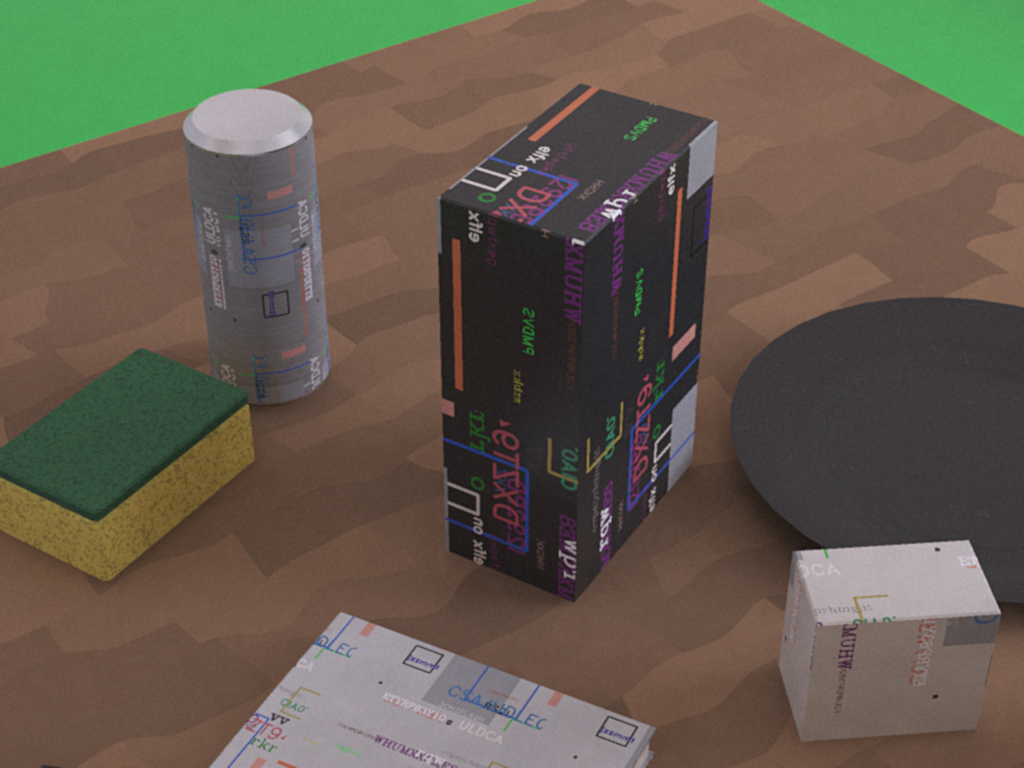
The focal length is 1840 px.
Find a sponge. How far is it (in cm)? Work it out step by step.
Pixel: (123, 462)
Opposite edges: (23, 540), (217, 379)
Apparent size = sqrt((217 - 23)^2 + (540 - 379)^2) = 252 px
True size: about 10.3 cm
Distance from the camera = focal length * true size / apparent size = 1840 * 10.3 / 252 = 75.2 cm
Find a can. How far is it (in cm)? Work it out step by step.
Pixel: (259, 243)
Opposite edges: (245, 89), (267, 405)
Apparent size = sqrt((267 - 245)^2 + (405 - 89)^2) = 317 px
True size: about 13.9 cm
Distance from the camera = focal length * true size / apparent size = 1840 * 13.9 / 317 = 80.7 cm
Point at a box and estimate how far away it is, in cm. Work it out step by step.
Pixel: (887, 640)
Opposite edges: (781, 647), (996, 634)
Apparent size = sqrt((996 - 781)^2 + (647 - 634)^2) = 215 px
True size: about 7.9 cm
Distance from the camera = focal length * true size / apparent size = 1840 * 7.9 / 215 = 67.6 cm
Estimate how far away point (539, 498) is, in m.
0.697
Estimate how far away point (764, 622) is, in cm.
71.0
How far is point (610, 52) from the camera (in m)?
1.103
